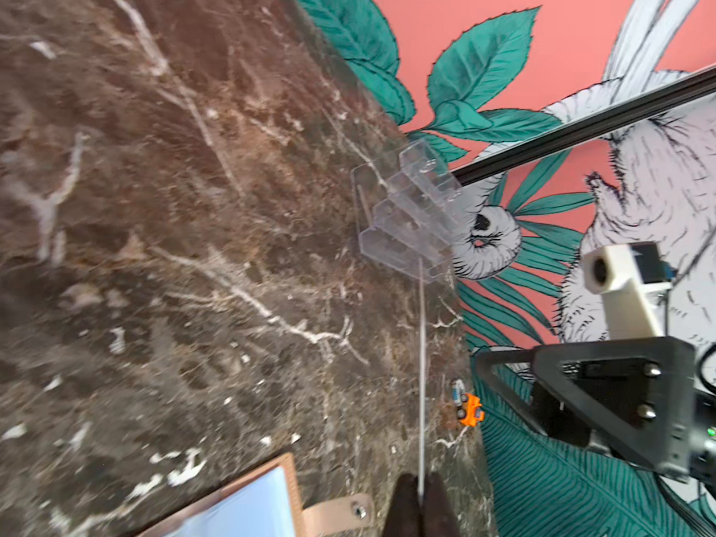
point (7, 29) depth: 8.5 inches
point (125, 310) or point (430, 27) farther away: point (430, 27)
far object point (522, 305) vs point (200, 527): point (522, 305)
